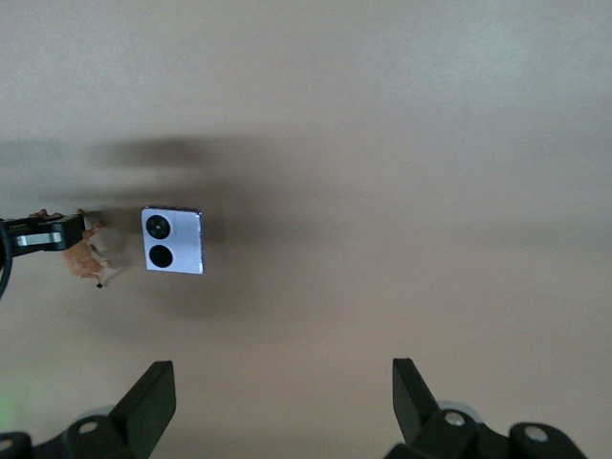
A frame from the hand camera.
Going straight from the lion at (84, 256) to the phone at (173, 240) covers 4.5 in.
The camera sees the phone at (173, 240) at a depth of 18.2 in.
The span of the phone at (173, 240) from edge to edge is 3.0 in.
